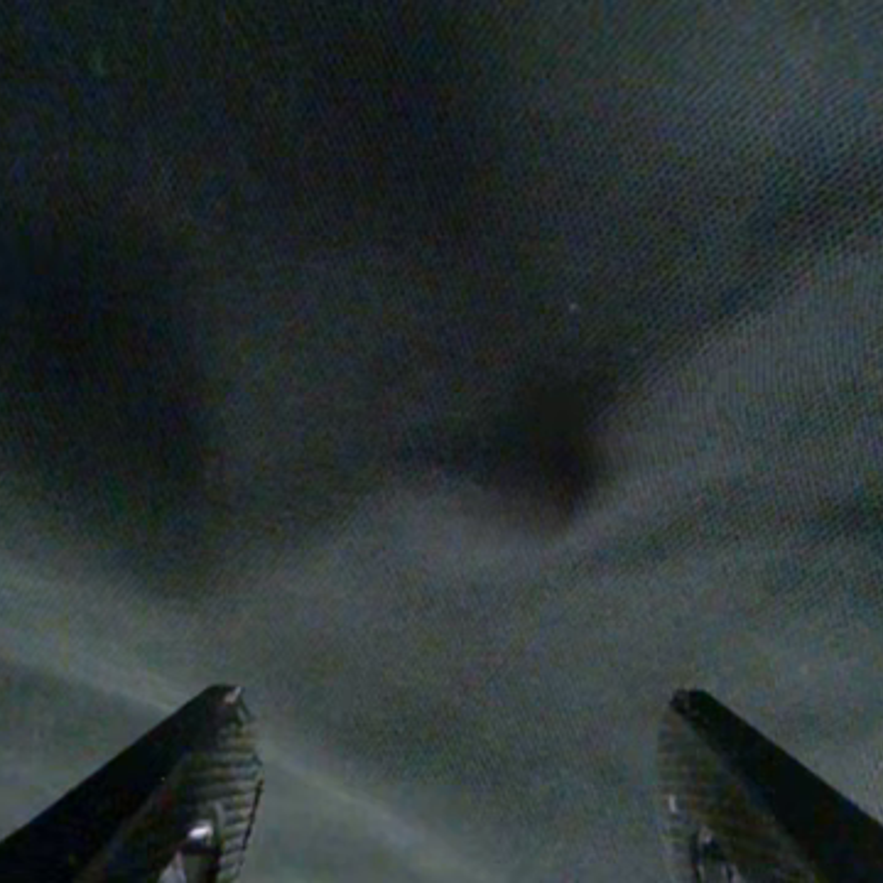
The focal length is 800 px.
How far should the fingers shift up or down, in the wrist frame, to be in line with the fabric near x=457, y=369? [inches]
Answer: up: 1.3 inches
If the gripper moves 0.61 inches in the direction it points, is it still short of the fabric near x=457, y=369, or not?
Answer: yes
